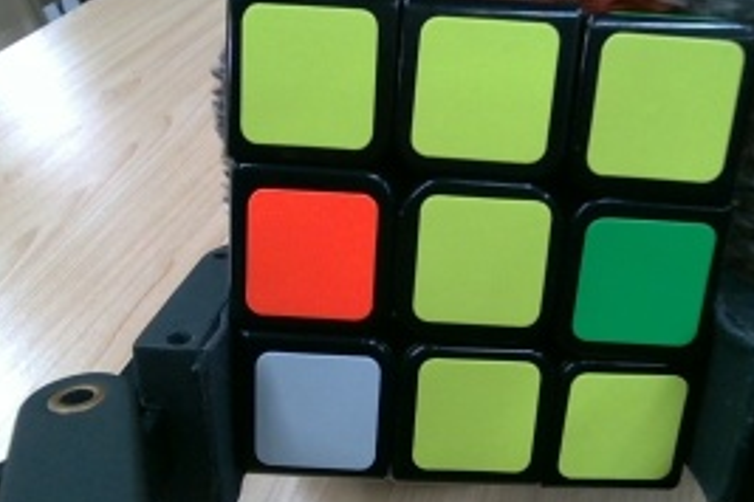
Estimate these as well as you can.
(1) In the real world, how wide is the scrambled puzzle cube (millimeters)?
Solution: 64 mm
(2) What depth would a depth sensor at the camera report for the scrambled puzzle cube (millimeters)?
Solution: 77 mm
